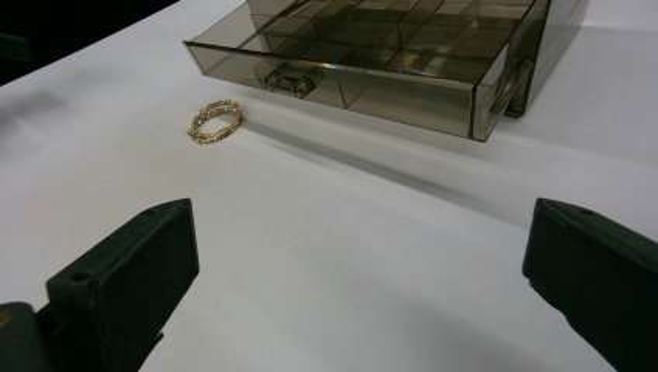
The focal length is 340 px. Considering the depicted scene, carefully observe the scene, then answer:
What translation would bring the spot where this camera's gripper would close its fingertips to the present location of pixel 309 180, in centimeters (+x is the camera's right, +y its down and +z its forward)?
(-2.0, -1.0, 9.7)

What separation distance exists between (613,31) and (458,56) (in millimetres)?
119

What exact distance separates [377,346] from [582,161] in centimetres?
14.4

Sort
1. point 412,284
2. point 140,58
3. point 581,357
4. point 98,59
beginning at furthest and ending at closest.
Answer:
point 98,59 → point 140,58 → point 412,284 → point 581,357

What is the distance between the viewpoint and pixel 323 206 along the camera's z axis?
0.192 m

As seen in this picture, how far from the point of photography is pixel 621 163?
17.0 centimetres

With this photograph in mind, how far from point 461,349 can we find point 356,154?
127 millimetres

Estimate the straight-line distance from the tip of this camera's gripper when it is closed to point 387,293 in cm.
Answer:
5.7

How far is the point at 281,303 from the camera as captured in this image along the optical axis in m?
0.156

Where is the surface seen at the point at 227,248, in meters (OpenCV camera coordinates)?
(-0.056, 0.035, 0.186)

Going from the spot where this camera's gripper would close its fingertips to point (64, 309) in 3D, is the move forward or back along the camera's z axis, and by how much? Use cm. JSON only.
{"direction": "back", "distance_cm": 5.8}

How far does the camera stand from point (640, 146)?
17.5 cm

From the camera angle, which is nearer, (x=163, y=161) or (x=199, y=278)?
(x=199, y=278)

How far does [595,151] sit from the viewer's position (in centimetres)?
17.9

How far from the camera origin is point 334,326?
14.3 centimetres

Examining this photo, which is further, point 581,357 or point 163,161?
point 163,161

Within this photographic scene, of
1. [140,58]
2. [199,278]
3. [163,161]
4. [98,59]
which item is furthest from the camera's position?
[98,59]

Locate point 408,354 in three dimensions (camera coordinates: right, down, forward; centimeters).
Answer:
(3.1, 6.5, 13.0)

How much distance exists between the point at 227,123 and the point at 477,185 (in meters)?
0.198

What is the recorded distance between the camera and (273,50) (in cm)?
31.7

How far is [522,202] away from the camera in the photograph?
16.6 centimetres

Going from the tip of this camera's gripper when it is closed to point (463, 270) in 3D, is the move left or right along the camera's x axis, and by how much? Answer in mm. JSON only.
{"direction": "right", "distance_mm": 51}

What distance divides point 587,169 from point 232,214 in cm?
19.5

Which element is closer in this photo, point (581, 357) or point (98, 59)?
point (581, 357)

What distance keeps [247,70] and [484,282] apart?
0.193 m

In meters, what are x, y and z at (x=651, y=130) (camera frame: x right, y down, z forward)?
(0.174, -0.030, 0.181)

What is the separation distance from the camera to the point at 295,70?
0.198 meters
